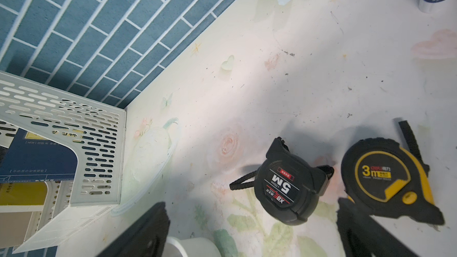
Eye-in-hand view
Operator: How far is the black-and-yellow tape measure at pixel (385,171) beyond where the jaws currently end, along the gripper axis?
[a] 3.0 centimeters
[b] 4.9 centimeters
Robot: b
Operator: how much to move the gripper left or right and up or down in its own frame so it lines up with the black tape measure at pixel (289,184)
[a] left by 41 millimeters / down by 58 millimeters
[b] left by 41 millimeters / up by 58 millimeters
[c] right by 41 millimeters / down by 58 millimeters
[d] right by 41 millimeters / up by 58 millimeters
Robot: c
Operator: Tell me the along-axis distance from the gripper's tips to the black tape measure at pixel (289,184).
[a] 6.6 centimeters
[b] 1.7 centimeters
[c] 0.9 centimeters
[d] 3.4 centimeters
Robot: a
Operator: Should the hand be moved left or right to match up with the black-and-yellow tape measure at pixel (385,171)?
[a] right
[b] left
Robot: a
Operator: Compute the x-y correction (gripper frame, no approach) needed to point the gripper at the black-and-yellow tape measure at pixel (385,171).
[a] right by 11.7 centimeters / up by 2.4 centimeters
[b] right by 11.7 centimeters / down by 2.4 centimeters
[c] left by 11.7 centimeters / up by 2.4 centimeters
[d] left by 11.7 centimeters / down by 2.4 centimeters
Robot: b
